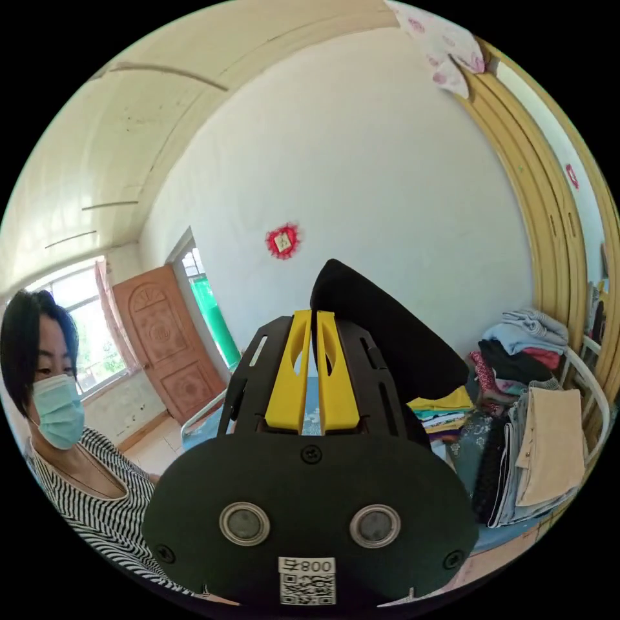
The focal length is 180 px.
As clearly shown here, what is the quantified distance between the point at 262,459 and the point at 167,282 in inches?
109.12

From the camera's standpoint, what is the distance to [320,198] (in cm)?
95.8

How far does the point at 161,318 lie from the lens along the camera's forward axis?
1913 mm

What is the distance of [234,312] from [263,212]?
0.924m

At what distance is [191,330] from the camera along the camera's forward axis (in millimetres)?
2194

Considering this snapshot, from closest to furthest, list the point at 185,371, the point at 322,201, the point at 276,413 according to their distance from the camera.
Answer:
the point at 276,413 < the point at 322,201 < the point at 185,371

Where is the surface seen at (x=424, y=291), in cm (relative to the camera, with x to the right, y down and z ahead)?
(64.9, -13.6, 89.7)

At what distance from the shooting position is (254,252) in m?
1.283

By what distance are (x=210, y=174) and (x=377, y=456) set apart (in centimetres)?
196.4

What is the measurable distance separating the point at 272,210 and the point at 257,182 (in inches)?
10.59

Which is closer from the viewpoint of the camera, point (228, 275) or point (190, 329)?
point (228, 275)

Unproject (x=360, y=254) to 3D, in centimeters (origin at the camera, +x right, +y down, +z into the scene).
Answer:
(29.3, -35.4, 98.7)

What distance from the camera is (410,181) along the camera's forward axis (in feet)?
2.361

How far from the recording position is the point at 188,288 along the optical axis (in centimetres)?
224.1

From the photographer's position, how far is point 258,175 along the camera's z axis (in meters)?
1.043

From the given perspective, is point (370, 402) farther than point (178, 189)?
No

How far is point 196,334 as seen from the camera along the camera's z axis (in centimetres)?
224.2

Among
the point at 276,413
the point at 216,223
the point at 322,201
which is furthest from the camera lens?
the point at 216,223

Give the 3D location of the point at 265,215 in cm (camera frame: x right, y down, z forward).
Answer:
(-30.7, -70.2, 114.1)

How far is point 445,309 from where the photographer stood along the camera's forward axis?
0.873 metres

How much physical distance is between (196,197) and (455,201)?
2.077 meters

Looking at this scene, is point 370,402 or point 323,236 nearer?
point 370,402

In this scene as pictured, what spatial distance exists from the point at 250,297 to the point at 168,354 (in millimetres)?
1578
